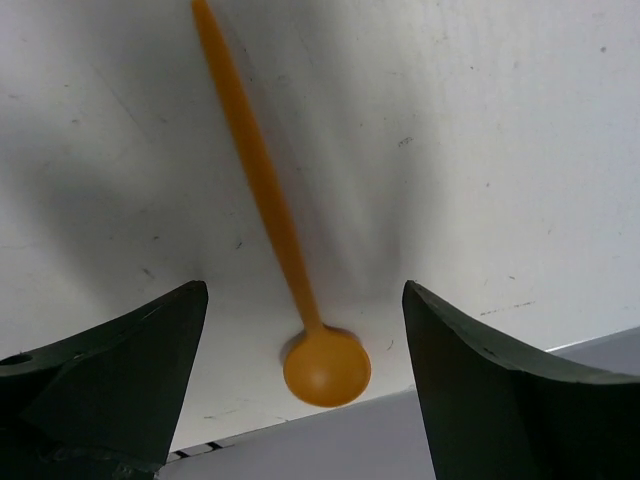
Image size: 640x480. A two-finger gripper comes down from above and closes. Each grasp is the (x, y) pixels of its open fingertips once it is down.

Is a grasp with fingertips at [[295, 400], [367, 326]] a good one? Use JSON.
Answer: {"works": false, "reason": "slips"}

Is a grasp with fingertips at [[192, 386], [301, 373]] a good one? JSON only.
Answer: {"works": false, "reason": "finger_hits_object"}

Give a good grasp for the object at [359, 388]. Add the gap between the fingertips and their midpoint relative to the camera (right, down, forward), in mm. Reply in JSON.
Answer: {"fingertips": [[263, 373], [390, 357]], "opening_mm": 65, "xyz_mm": [4, 60, 198]}

